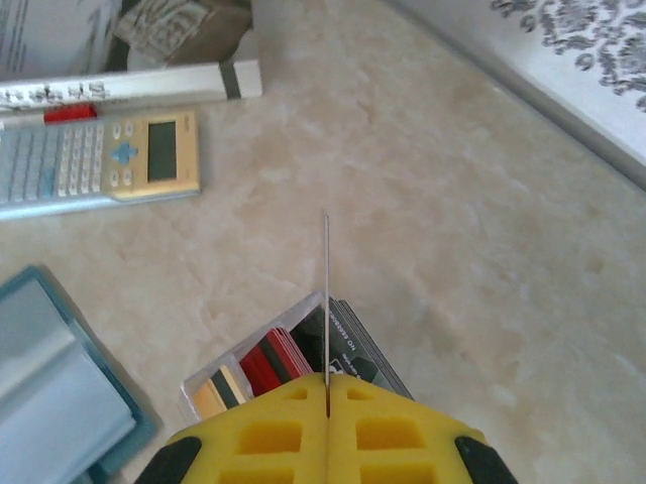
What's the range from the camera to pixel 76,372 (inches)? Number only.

10.3

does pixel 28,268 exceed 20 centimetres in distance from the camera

yes

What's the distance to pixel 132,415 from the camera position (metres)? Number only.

0.255

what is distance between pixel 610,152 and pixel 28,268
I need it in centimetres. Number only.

48.9

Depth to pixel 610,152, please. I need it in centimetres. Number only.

34.9

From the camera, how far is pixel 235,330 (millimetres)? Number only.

283

